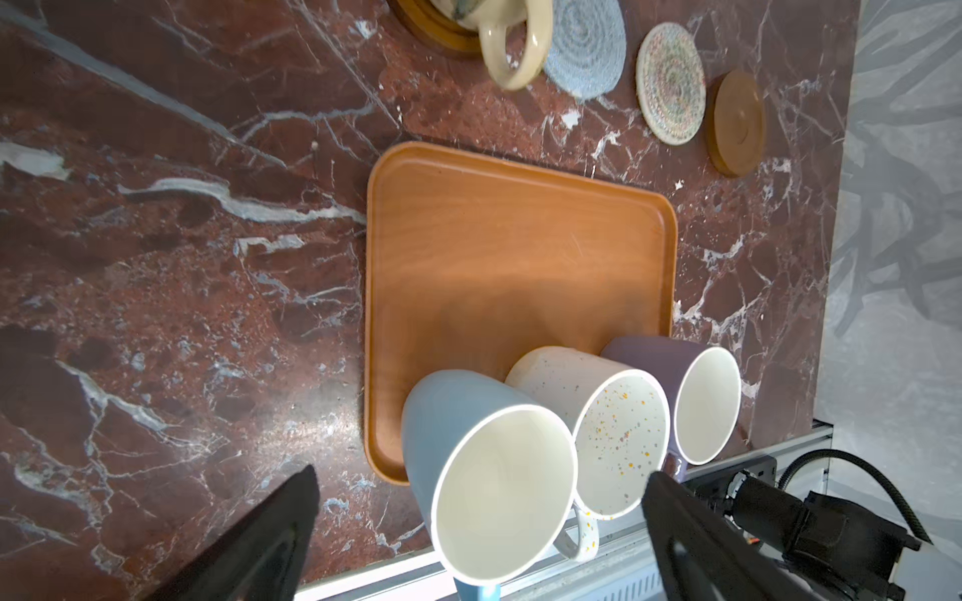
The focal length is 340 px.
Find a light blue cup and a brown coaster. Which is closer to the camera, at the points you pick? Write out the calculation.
Light blue cup: pixel (479, 531), depth ≈ 18.7 cm
Brown coaster: pixel (736, 107), depth ≈ 39.1 cm
Comparison: 18.7 < 39.1
Answer: light blue cup
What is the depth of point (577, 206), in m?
0.303
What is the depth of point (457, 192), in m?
0.251
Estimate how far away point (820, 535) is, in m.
0.351
